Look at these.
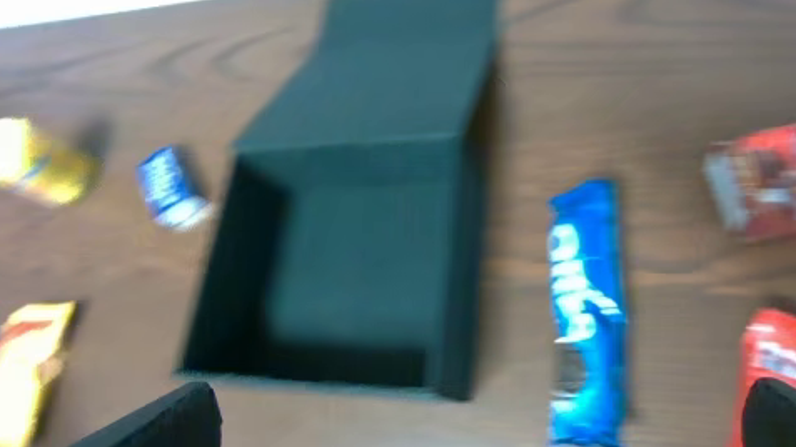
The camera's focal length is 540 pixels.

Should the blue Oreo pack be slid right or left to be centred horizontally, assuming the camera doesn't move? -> left
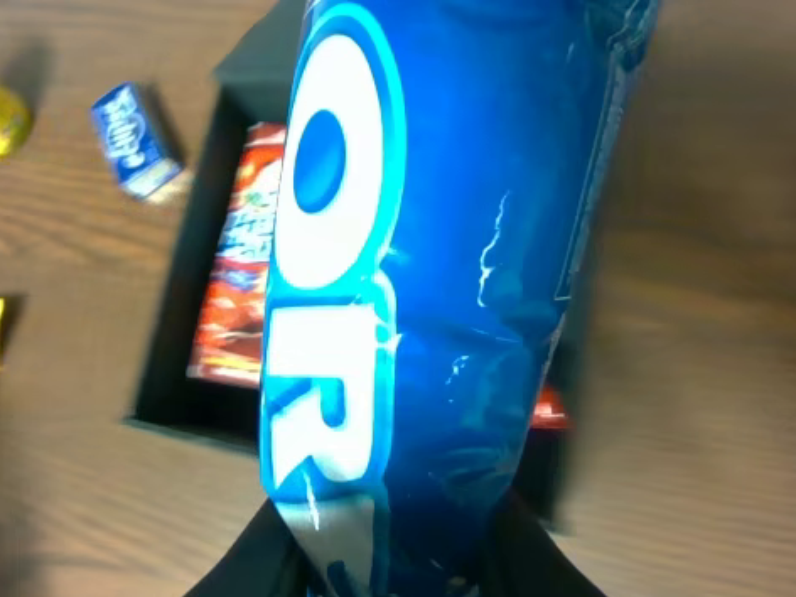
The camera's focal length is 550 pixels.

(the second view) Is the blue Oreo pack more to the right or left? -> left
